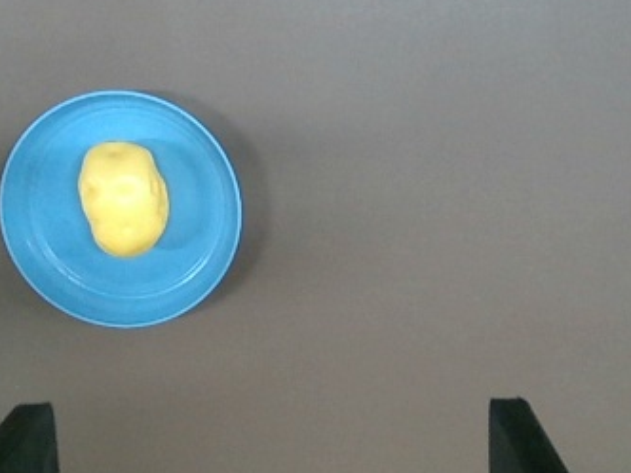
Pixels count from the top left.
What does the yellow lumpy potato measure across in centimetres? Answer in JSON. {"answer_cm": 6.8}
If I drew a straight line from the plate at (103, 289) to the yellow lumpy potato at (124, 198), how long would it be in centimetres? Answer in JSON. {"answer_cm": 9.8}
